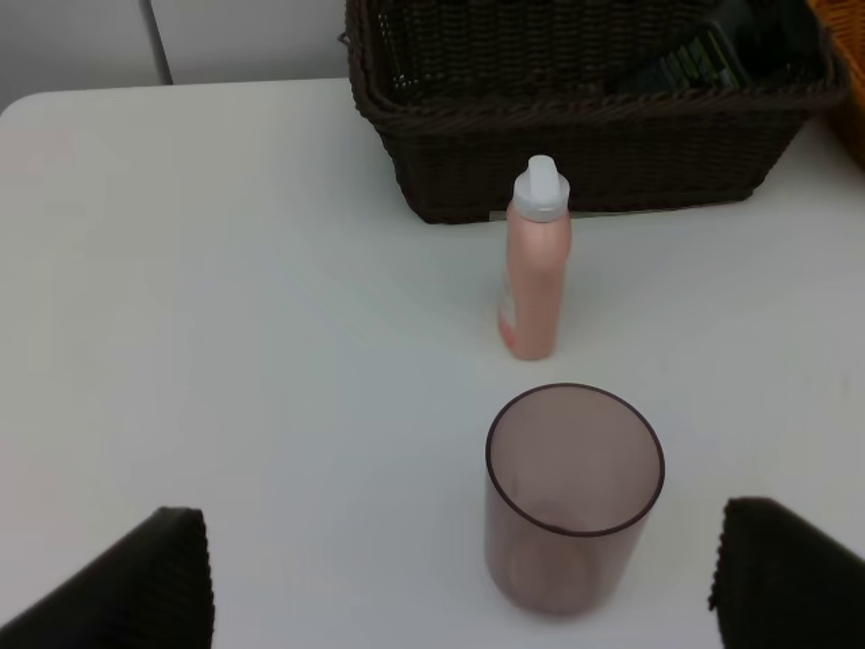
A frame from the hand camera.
In the frame, which way do you look from the pink bottle to find the dark basket seen at 469,87: down or up?
(1) down (2) up
2
If we moved the cup instead of the camera, which way sideways would it need to go to be horizontally centred in the photo?
(1) left (2) right
1
Does moving the cup to where the dark basket seen at 469,87 is mean moving it farther from the camera or closer to the camera?
(1) farther (2) closer
1
To end up at the dark basket seen at 469,87, does the pink bottle have to move farther from the camera or closer to it?
(1) closer (2) farther
2
